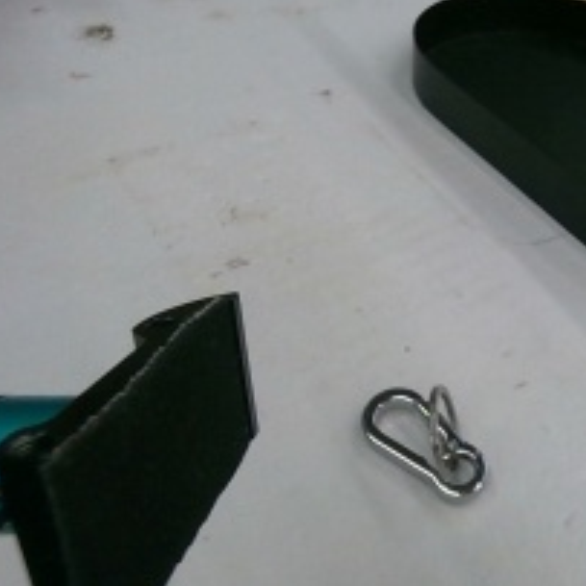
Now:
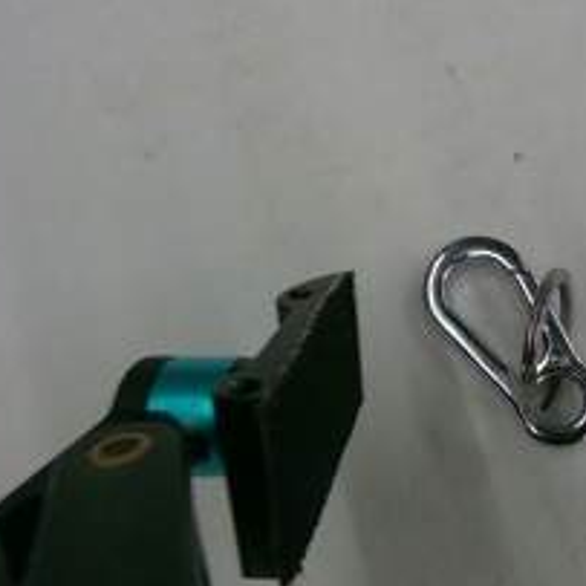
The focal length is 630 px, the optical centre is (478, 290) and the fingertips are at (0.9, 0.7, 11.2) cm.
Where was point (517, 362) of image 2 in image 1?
[429, 454]
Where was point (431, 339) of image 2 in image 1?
[373, 456]
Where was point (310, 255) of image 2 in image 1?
[282, 421]
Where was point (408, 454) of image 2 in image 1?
[367, 528]
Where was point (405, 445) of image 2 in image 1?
[365, 524]
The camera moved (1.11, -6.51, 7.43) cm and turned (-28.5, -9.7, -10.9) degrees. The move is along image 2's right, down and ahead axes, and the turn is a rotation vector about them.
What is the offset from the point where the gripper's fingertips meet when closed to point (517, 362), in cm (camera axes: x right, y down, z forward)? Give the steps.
Same point in image 1: (429, 454)
Lens distortion: small
Corrected for the turn = (429, 454) rotated by (28.5, 9.7, 10.9) degrees = (538, 133)
Disparity in y = 133 − 362 = -229 px
Pixels from centre = 133 − 290 = -157 px
Depth = (focal length × move down − pixels from centre × move ahead) / disparity = (630 × (-6.51) − (-157) × 7.43) / (-229) = (-4101.3 − (-1166.51)) / (-229) = -2934.79 / (-229) = 12.8 cm
Right of the camera = (x − centre x) × depth / focal length = (517 − 478) × 12.8 / 630 = 0.8 cm
Down from the camera = (y − centre y) × depth / focal length = (362 − 290) × 12.8 / 630 = 1.5 cm
Offset = (right, down, depth) − fingertips = (0.8, 1.5, 12.8) − (0.9, 0.7, 11.2) = (-0.1, 0.8, 1.6) cm
Between the fingers? maybe
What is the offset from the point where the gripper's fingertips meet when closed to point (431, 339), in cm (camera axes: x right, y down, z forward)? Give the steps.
Same point in image 1: (373, 456)
Lens distortion: small
Corrected for the turn = (373, 456) rotated by (28.5, 9.7, 10.9) degrees = (483, 125)
Disparity in y = 125 − 339 = -214 px
Pixels from centre = 125 − 290 = -165 px
Depth = (focal length × move down − pixels from centre × move ahead) / disparity = (630 × (-6.51) − (-165) × 7.43) / (-214) = (-4101.3 − (-1225.95)) / (-214) = -2875.35 / (-214) = 13.4 cm
Right of the camera = (x − centre x) × depth / focal length = (431 − 478) × 13.4 / 630 = -1.0 cm
Down from the camera = (y − centre y) × depth / focal length = (339 − 290) × 13.4 / 630 = 1.0 cm
Offset = (right, down, depth) − fingertips = (-1.0, 1.0, 13.4) − (0.9, 0.7, 11.2) = (-1.9, 0.3, 2.2) cm
Between the fingers? no
